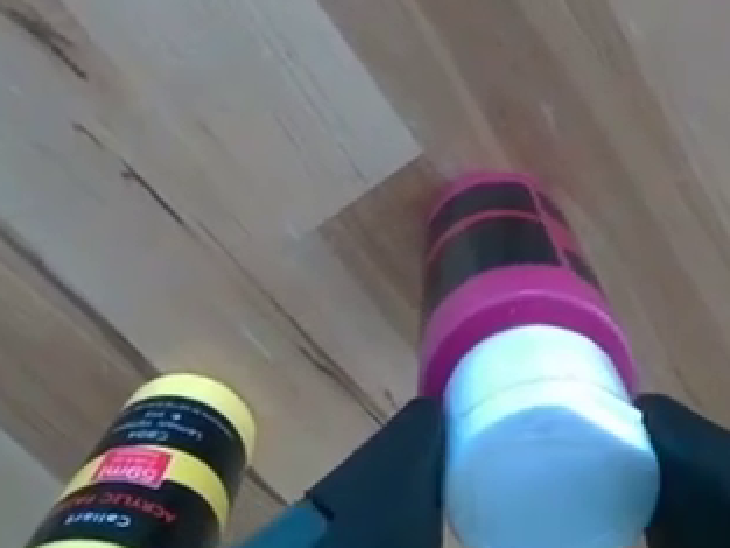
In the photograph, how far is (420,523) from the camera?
0.08 m

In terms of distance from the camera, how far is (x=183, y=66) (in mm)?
173

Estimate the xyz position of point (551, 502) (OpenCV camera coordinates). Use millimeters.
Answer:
(23, 28, 90)

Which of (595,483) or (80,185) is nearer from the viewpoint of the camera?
(595,483)

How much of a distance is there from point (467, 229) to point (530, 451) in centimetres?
6.3

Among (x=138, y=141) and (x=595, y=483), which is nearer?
(x=595, y=483)

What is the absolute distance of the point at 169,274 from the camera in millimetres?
191

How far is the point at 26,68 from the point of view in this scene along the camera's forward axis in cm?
17.6

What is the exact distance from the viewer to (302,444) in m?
0.21

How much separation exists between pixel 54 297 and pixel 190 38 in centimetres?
7.2

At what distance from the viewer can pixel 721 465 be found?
75 mm

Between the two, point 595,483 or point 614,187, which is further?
point 614,187

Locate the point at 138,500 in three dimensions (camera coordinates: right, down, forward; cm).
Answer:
(-4.3, 4.4, 15.2)

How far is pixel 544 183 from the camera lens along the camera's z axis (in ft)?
0.58

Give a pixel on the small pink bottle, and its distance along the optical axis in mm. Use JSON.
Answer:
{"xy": [516, 350], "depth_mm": 101}

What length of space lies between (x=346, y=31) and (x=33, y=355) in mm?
112

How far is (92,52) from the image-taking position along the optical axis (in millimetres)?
174

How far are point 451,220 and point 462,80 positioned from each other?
3.5cm
